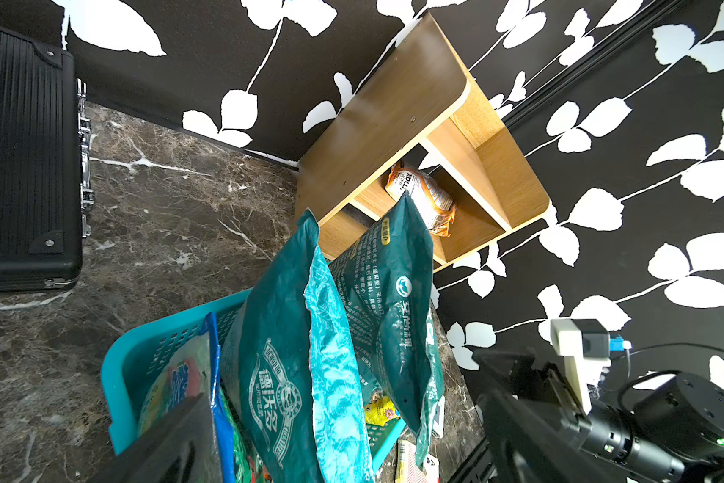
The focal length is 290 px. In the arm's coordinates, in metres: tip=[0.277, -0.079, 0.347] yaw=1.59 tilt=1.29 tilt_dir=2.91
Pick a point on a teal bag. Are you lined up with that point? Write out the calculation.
Teal bag: at (383, 270)
Spot straight below the gripper: (129, 479)
Gap right in the picture ≈ 0.100 m
Gap up in the picture ≈ 0.140 m
Picture right, in the arm's axes = (cos(yaw), sin(yaw)) = (cos(1.59), sin(1.59)) = (-0.019, 1.000)
Picture up, in the arm's axes = (-sin(yaw), cos(yaw)) = (-1.000, -0.019)
Move = gap right · picture right + gap up · picture up = 0.100 · (-0.019, 1.000) + 0.140 · (-1.000, -0.019) = (-0.142, 0.097) m
Goal = tip + move = (0.277, -0.079) + (-0.142, 0.097) = (0.135, 0.018) m
Distance to move = √((-0.142)² + 0.097²) = 0.172 m
Lined up (within 0.02 m)? 0.172 ≥ 0.02, so no
